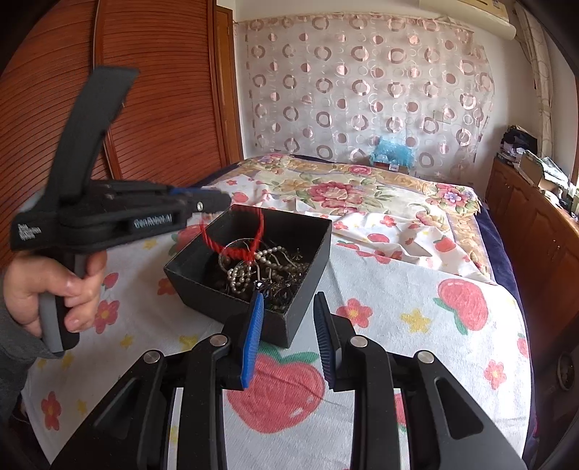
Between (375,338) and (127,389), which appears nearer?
(127,389)

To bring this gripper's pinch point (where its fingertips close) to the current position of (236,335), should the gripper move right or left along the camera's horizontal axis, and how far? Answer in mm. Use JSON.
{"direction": "left", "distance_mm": 22}

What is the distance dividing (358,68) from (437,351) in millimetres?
1998

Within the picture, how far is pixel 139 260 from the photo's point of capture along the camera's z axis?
284 millimetres

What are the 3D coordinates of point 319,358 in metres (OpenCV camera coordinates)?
(0.026, 0.098, 0.171)

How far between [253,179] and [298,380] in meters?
1.065

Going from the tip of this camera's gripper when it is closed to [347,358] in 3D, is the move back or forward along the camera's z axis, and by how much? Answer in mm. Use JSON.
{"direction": "back", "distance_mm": 58}

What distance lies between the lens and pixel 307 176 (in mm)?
1194

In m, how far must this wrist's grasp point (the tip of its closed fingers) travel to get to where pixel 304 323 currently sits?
0.082

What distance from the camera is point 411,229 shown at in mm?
723

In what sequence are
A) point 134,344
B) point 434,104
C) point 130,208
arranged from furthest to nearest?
point 434,104 > point 134,344 > point 130,208

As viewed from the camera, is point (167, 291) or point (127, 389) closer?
point (127, 389)

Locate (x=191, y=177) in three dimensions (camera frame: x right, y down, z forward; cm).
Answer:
(-52.6, -35.7, 108.9)

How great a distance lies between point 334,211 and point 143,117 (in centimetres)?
93.8

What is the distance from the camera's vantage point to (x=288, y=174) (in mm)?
1218

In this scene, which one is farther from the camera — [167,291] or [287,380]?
[167,291]

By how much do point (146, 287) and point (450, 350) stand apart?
0.353m

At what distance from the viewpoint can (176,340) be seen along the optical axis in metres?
0.185

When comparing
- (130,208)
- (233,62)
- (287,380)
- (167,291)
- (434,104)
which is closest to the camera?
(130,208)

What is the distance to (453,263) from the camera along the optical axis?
0.492 meters

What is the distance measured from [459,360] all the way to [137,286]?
1.245 ft

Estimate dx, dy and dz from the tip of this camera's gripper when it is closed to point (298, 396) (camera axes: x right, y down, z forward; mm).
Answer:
(7, 83, 16)

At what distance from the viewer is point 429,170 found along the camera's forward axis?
1.578m

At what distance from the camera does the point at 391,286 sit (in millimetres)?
227

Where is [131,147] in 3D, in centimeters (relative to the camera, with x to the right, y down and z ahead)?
(-66.0, -40.5, 70.1)

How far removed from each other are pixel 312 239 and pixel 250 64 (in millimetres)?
2242

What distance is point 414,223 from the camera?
769mm
